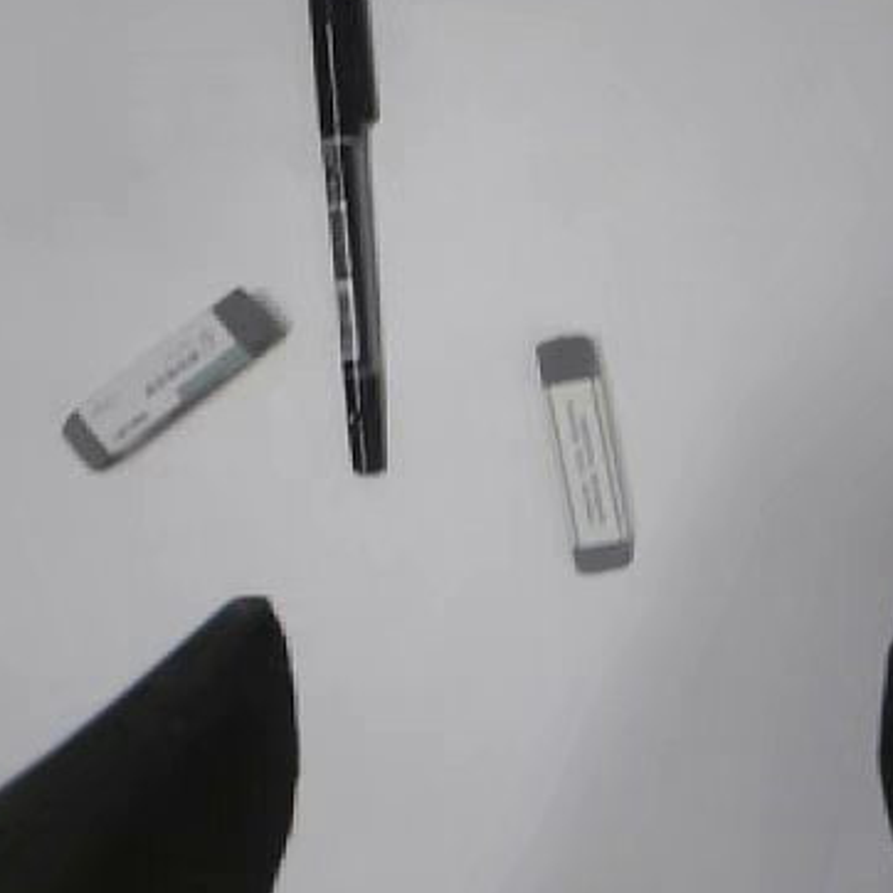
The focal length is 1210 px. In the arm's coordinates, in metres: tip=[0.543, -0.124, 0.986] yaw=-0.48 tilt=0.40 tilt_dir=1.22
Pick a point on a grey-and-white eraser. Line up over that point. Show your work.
Grey-and-white eraser: pixel (571, 361)
Going straight down, the gripper lands at: (623, 508)
Offset right in the image ~ -0.014 m
Offset up in the image ~ 0.039 m
Image right, in the arm's axes = (cos(yaw), sin(yaw)) = (cos(-0.48), sin(-0.48)) = (0.887, -0.462)
Image up, in the arm's axes = (-sin(yaw), cos(yaw)) = (0.462, 0.887)
Move = offset right * image right + offset up * image up = -0.014 * (0.887, -0.462) + 0.039 * (0.462, 0.887) = (0.006, 0.041) m
New position = tip + move = (0.543, -0.124) + (0.006, 0.041) = (0.549, -0.083) m
Distance to move = sqrt(0.006**2 + 0.041**2) = 0.041 m
Lined up before moving (within 0.02 m)? 0.041 >= 0.02, so no
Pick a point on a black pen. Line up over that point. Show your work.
Black pen: pixel (341, 16)
Going straight down, the gripper lands at: (623, 508)
Offset right in the image ~ -0.072 m
Offset up in the image ~ 0.127 m
Image right, in the arm's axes = (cos(yaw), sin(yaw)) = (cos(-0.48), sin(-0.48)) = (0.887, -0.462)
Image up, in the arm's axes = (-sin(yaw), cos(yaw)) = (0.462, 0.887)
Move = offset right * image right + offset up * image up = -0.072 * (0.887, -0.462) + 0.127 * (0.462, 0.887) = (-0.005, 0.146) m
New position = tip + move = (0.543, -0.124) + (-0.005, 0.146) = (0.538, 0.022) m
Distance to move = sqrt((-0.005)**2 + 0.146**2) = 0.146 m
Lined up before moving (within 0.02 m)? 0.146 >= 0.02, so no
